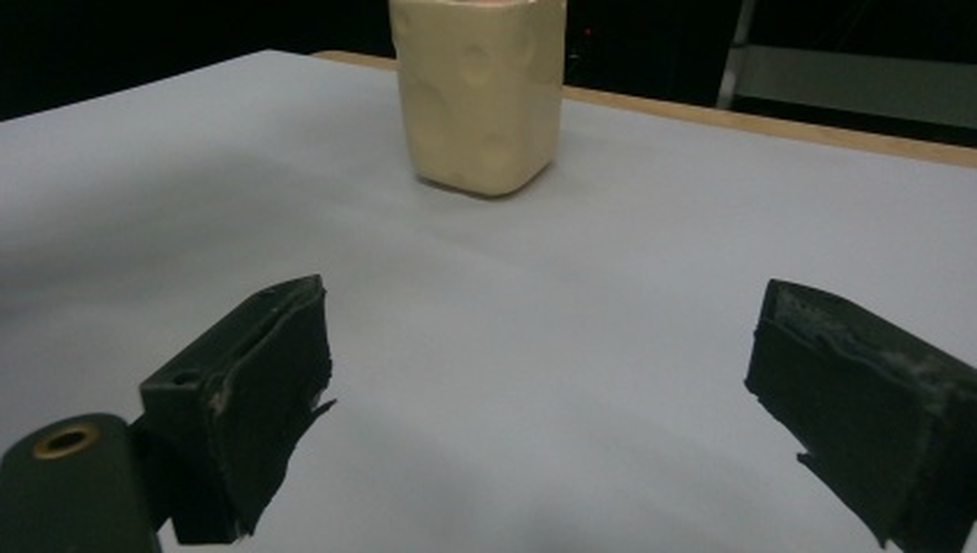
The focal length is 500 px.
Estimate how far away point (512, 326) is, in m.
0.223
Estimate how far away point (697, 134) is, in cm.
38.5
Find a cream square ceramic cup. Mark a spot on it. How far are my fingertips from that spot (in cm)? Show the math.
Where the fingertips would meet: at (527, 305), depth: about 11.2 cm
Cream square ceramic cup: at (480, 47), depth: about 25.4 cm
Forward = object depth - fingertip depth = 25.4 - 11.2 = 14.2 cm
Right of the fingertips: about -1.3 cm
Down from the fingertips: about -12.3 cm
Total distance = sqrt(forward^2 + right^2 + down^2) = sqrt(14.2^2 + (-1.3)^2 + (-12.3)^2) = 18.8 cm
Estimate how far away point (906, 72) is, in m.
1.304
